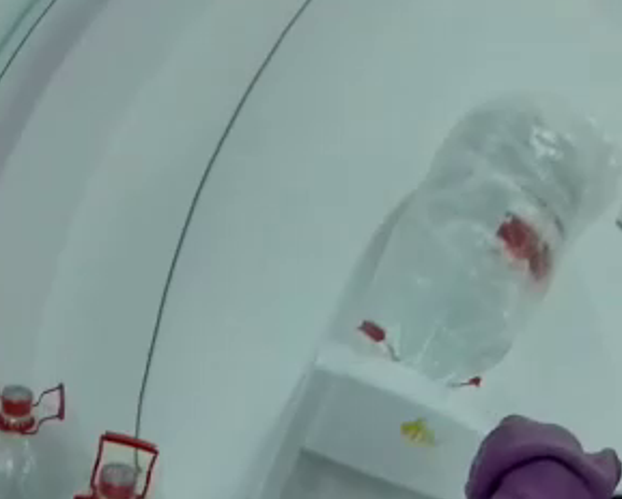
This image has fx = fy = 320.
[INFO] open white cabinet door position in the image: No open white cabinet door in view
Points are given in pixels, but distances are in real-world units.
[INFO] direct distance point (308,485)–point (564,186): 526 mm
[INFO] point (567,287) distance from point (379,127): 531 mm
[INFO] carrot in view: No
